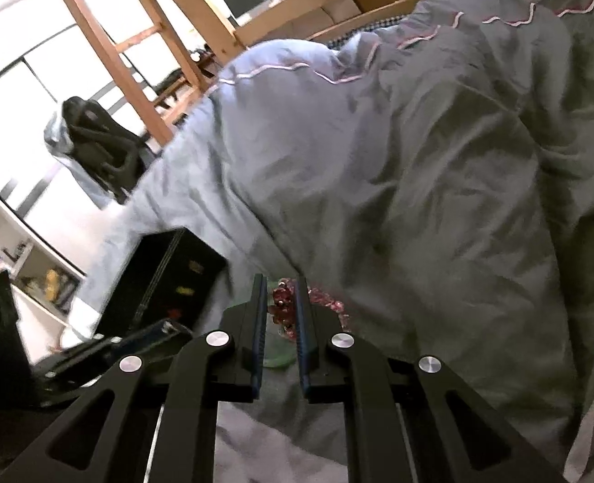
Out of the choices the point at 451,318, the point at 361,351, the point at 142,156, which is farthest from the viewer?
the point at 142,156

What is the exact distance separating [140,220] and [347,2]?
65.74 inches

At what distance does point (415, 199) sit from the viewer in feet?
0.54

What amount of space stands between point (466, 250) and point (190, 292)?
239mm

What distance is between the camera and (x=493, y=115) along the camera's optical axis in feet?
0.46

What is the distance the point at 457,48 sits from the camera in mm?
206

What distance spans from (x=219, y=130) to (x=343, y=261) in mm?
381

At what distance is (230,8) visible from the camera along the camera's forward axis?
1.40 meters

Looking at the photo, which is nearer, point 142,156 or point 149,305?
point 149,305

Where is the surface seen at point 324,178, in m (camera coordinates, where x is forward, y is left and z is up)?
(0.228, -0.023, 0.052)

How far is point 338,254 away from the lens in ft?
0.64

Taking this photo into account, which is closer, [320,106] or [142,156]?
[320,106]

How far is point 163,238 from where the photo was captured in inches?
11.99

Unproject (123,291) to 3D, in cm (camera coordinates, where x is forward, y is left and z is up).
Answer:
(30.5, 21.7, -6.7)

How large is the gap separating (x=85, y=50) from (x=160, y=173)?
8.271 feet

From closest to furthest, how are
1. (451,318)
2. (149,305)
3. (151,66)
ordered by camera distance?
(451,318) < (149,305) < (151,66)

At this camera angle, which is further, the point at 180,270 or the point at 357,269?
the point at 180,270

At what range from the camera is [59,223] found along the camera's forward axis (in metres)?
1.51

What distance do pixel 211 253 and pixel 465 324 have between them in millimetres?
244

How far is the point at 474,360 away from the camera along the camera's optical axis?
0.11 meters

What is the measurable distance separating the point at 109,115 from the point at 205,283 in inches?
52.53

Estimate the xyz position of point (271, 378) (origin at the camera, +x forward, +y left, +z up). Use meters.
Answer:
(0.198, 0.018, -0.105)

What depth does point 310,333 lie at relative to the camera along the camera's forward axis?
0.09 meters
